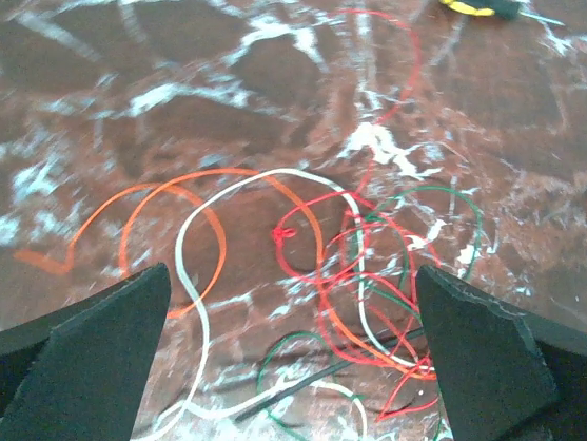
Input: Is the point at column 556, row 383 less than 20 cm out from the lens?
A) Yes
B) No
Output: A
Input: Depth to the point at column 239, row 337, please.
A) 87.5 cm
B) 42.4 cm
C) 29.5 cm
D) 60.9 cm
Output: C
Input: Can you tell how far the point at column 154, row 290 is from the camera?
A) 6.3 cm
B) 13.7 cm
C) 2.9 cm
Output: B
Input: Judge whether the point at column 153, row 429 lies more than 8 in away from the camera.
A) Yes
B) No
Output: A
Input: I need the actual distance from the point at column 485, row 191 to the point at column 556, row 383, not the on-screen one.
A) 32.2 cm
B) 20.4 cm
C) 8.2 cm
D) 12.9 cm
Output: A
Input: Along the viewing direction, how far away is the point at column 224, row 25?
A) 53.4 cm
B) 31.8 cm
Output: B
